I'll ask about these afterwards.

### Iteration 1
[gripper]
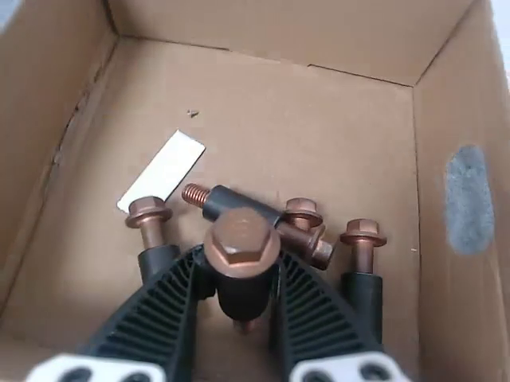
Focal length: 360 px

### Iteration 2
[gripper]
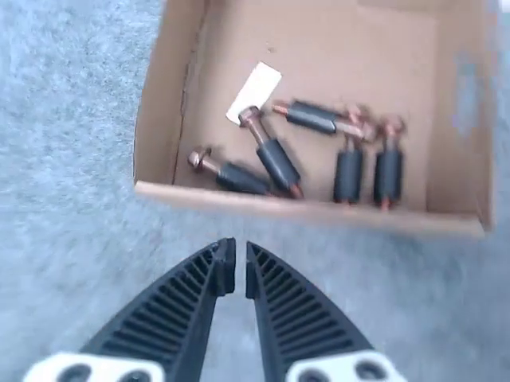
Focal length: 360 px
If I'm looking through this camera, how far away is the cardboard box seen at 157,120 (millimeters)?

approximately 214 mm

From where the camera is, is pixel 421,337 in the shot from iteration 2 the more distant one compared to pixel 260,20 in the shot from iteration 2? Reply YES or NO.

NO

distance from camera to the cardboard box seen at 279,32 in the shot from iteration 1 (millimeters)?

approximately 200 mm

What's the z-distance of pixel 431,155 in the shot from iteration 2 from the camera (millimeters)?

approximately 255 mm

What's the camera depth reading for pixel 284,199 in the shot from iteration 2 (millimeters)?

approximately 255 mm

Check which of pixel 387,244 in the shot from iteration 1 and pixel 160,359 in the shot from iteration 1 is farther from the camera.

pixel 387,244 in the shot from iteration 1

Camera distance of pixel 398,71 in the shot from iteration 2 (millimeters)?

approximately 266 mm

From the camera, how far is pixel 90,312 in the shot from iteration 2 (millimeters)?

approximately 240 mm

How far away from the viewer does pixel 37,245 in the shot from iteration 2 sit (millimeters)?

approximately 247 mm

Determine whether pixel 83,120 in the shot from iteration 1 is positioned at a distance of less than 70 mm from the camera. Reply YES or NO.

NO

